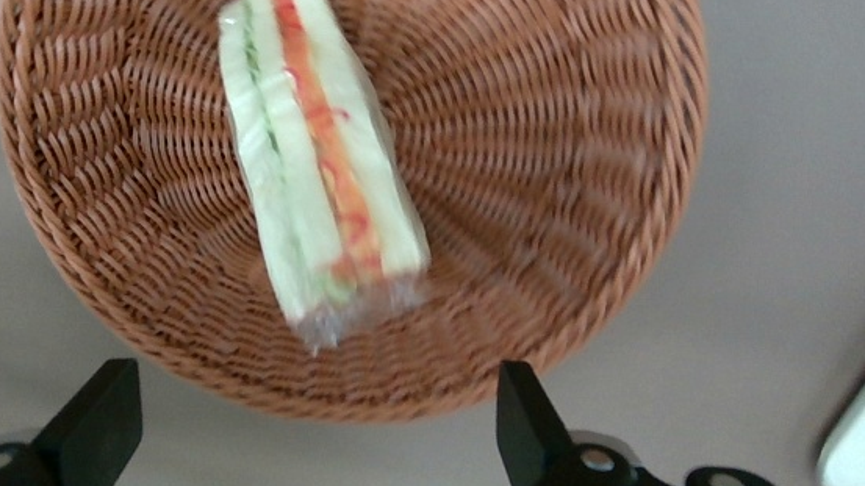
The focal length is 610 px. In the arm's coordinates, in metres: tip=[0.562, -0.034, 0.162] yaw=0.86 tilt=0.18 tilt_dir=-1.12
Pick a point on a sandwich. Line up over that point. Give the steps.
Sandwich: at (308, 175)
Going straight down, the gripper lands at: (335, 316)
Gap right in the picture ~ -0.011 m
Gap up in the picture ~ 0.037 m
Picture right, in the arm's axes = (cos(yaw), sin(yaw)) = (cos(0.86), sin(0.86)) = (0.652, 0.758)
Picture up, in the arm's axes = (-sin(yaw), cos(yaw)) = (-0.758, 0.652)
Move = gap right * picture right + gap up * picture up = -0.011 * (0.652, 0.758) + 0.037 * (-0.758, 0.652) = (-0.035, 0.016) m
Target = tip + move = (0.562, -0.034) + (-0.035, 0.016) = (0.527, -0.018) m
Length of the move = sqrt((-0.035)**2 + 0.016**2) = 0.038 m
Lined up to begin with (within 0.02 m)? 0.038 >= 0.02, so no
